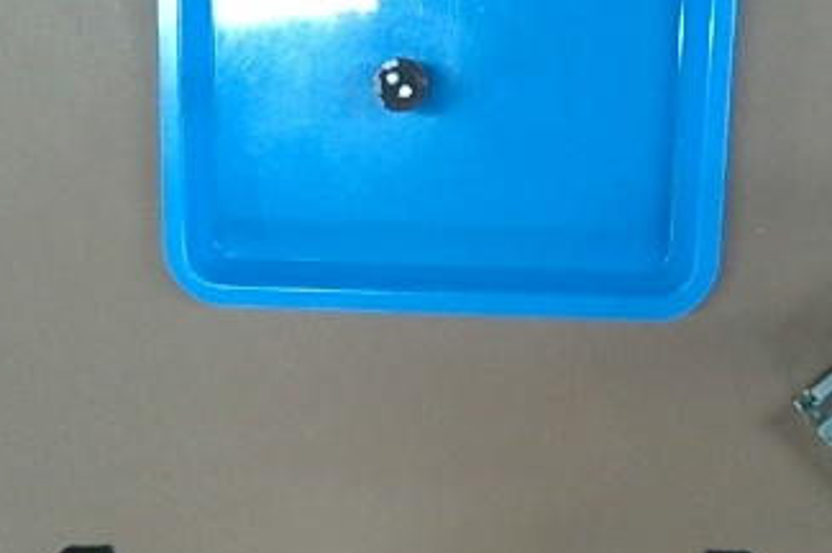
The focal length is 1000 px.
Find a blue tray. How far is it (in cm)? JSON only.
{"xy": [541, 175], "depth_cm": 61.3}
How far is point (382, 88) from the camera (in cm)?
56.3
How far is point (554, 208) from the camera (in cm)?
61.6
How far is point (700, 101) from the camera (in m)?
0.583
